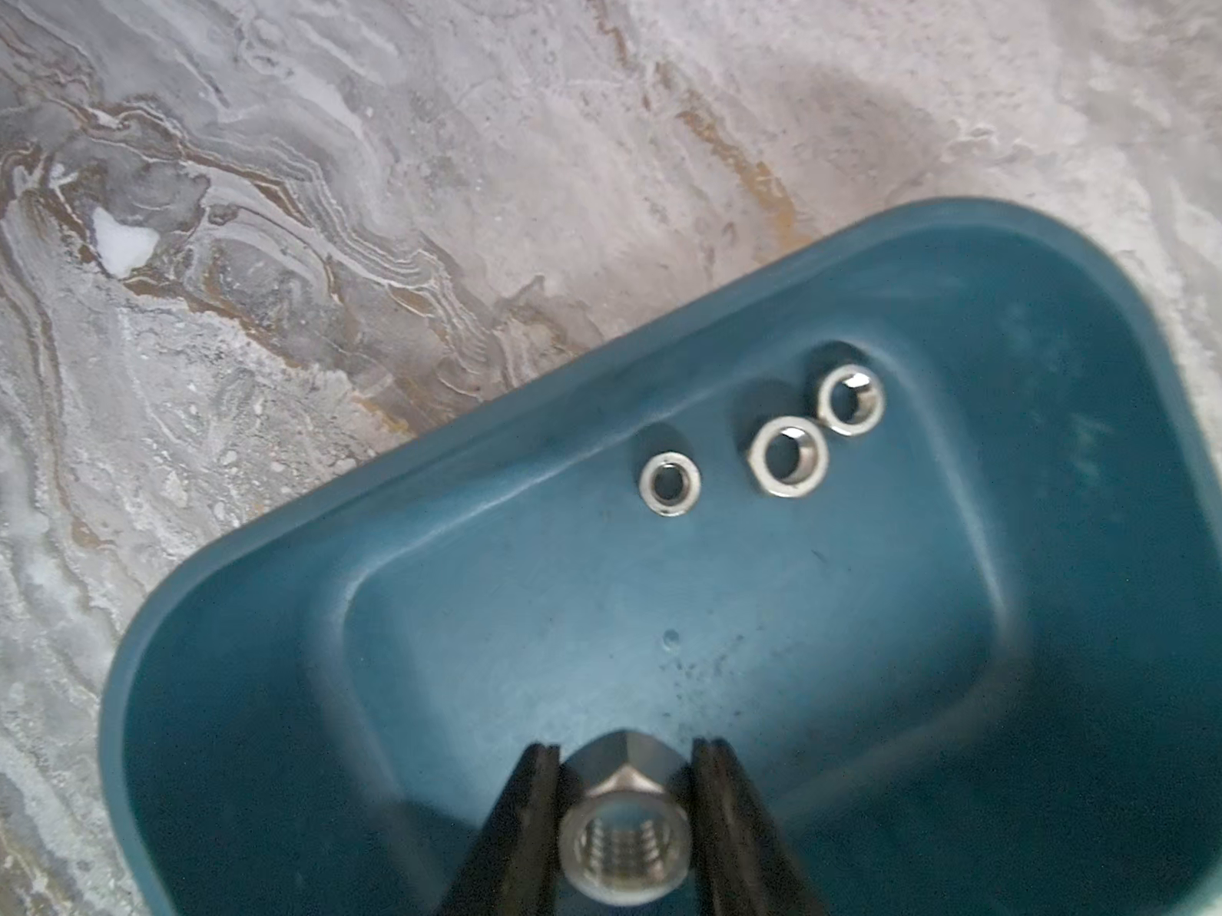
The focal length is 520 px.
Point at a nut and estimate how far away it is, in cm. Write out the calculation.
Position in the image: (626, 779)
Endpoints: (562, 818), (687, 818)
Span in the image = 687 - 562 = 125 px
True span ≈ 2.1 cm
Distance = focal length * true span / span in the image = 520 * 2.1 / 125 = 8.7 cm
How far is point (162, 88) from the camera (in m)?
0.16
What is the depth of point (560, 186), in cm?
16.6
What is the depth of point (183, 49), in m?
0.16
